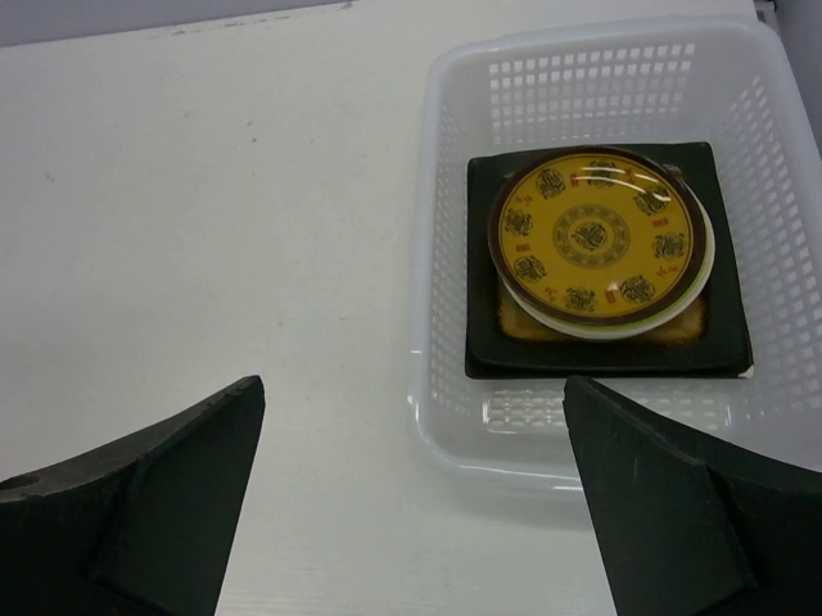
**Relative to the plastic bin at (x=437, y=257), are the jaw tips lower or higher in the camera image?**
lower

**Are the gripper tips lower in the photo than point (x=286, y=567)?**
no

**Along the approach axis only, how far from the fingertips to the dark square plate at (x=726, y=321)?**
approximately 0.15 metres

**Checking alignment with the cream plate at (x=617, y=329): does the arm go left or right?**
right

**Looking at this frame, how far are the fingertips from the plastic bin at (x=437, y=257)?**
approximately 0.23 metres

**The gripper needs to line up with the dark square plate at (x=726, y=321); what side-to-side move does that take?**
right: 0.22 metres

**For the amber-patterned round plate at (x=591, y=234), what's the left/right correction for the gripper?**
right: 0.14 metres

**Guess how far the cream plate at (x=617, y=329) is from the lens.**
approximately 0.35 metres

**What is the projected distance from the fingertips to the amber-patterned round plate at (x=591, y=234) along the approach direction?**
approximately 0.21 metres

